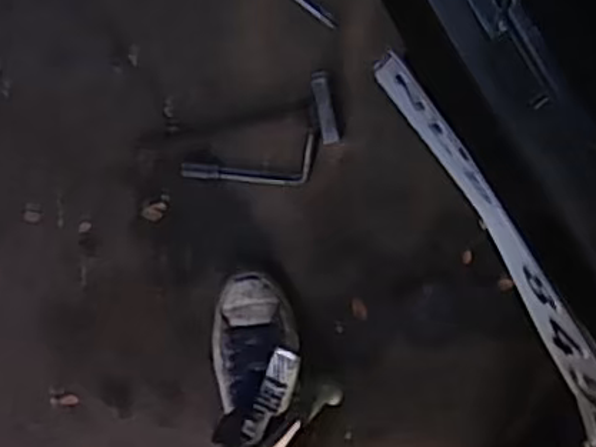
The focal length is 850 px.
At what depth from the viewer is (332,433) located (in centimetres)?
111.0

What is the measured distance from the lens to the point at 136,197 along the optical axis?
1113mm

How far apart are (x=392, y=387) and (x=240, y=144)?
14.53 inches

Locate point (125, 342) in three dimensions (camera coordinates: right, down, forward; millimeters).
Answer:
(-225, 154, 1136)

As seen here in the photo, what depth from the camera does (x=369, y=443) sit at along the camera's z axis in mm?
1120

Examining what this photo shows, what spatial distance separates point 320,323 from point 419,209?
0.193 meters

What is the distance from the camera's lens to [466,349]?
1107 millimetres

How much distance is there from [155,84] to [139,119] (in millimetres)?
48

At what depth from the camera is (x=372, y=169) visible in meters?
1.097

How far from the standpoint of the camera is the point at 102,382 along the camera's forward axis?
1.145 m

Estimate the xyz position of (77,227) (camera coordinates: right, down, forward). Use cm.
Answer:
(-28.5, 0.5, 112.5)

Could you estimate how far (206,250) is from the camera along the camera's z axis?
1.115m

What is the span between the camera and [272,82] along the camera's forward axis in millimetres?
1095

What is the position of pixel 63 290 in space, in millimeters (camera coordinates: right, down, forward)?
(-304, 86, 1133)

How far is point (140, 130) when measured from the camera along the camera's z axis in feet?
3.617

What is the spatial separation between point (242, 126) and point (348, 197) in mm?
164

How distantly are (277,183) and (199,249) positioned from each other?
133mm

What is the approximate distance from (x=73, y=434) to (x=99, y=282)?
20.5 centimetres
